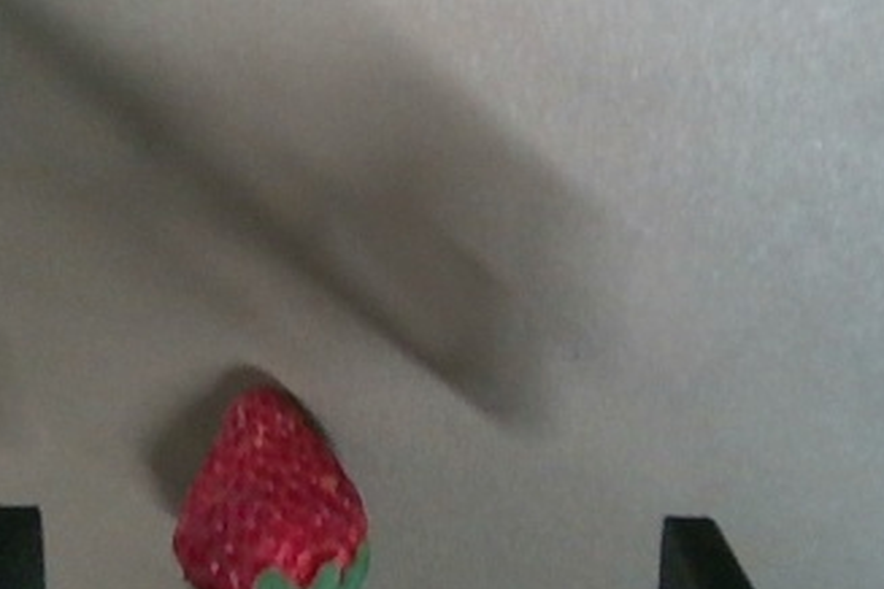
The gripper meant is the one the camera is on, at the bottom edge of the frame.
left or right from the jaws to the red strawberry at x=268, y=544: Left.
